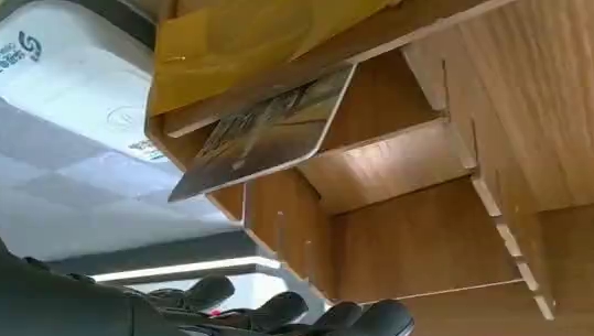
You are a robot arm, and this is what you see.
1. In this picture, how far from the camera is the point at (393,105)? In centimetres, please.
15cm
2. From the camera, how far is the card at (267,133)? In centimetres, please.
13cm
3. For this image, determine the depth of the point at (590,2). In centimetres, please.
15cm
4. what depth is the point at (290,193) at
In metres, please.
0.24m
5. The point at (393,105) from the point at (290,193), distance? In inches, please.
4in
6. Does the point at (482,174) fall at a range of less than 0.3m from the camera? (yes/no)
yes
